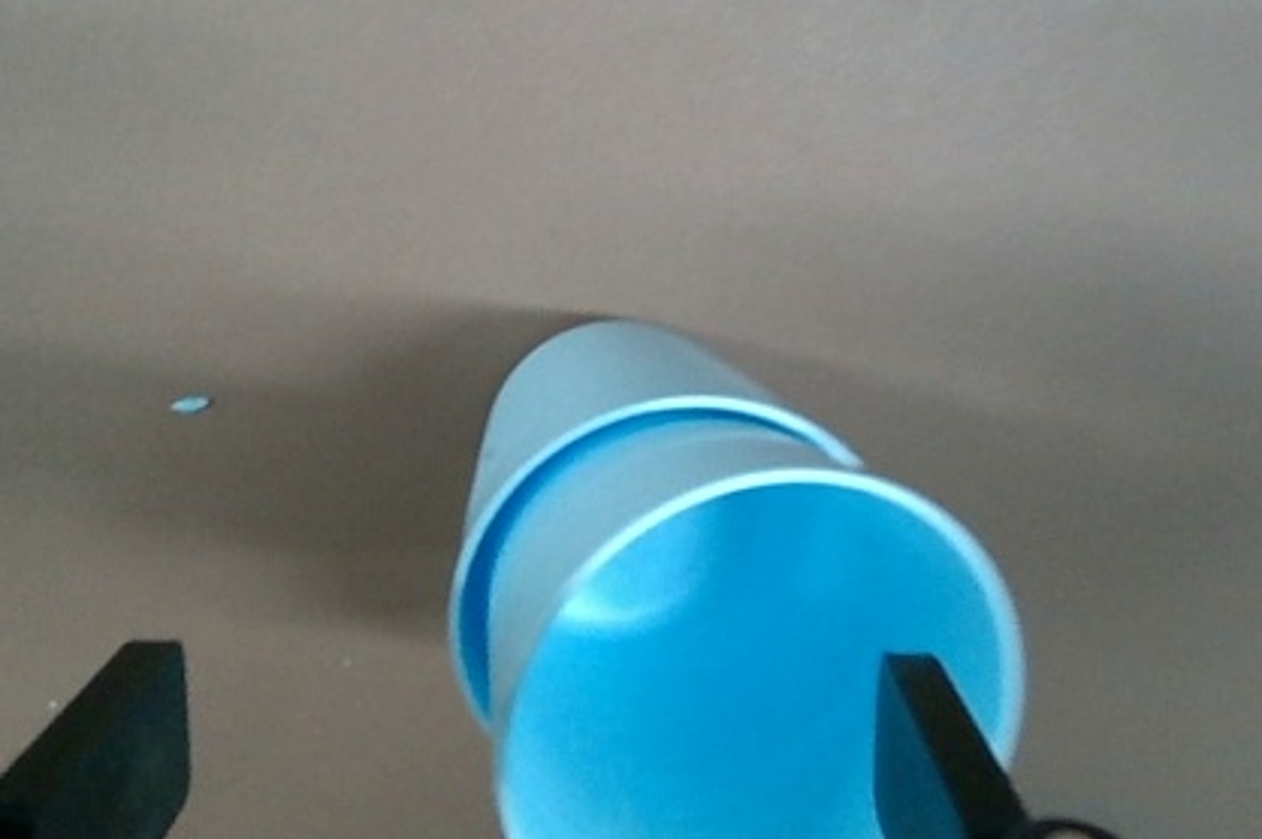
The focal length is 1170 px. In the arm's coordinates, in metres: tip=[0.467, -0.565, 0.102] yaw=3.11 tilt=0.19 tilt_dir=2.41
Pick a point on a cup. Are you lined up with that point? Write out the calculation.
Cup: pixel (689, 590)
Going straight down, the gripper lands at: (533, 714)
Offset right in the image ≈ 0.041 m
Offset up in the image ≈ -0.028 m (measured parallel to the ground, though from here the point appears above the landing spot)
Image right, in the arm's axes = (cos(yaw), sin(yaw)) = (cos(3.11), sin(3.11)) = (-1.000, 0.032)
Image up, in the arm's axes = (-sin(yaw), cos(yaw)) = (-0.032, -1.000)
Move = offset right · image right + offset up · image up = 0.041 · (-1.000, 0.032) + (-0.028) · (-0.032, -1.000) = (-0.040, 0.029) m
Goal = tip + move = (0.467, -0.565) + (-0.040, 0.029) = (0.427, -0.536) m
Length of the move = √((-0.040)² + 0.029²) = 0.049 m
Lined up (within 0.02 m)? 0.049 ≥ 0.02, so no
